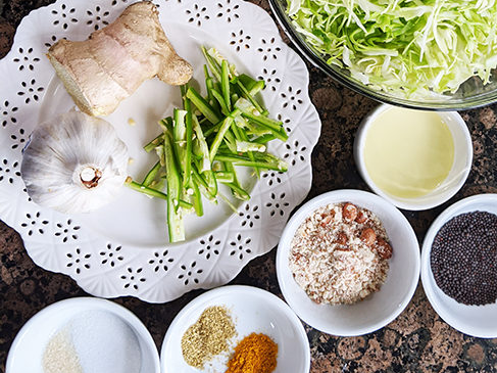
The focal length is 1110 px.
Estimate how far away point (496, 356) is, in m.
0.65
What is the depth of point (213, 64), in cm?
61.7
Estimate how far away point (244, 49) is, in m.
0.63
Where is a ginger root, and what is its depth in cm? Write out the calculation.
Position in the image: (117, 60)
Edge pixels: (62, 81), (168, 41)
Span in pixels = √((168 - 62)² + (81 - 41)²) = 113 px
Actual span ≈ 6.1 cm
Distance = focal length · actual span / span in pixels = 1110 · 6.1 / 113 = 59.9 cm
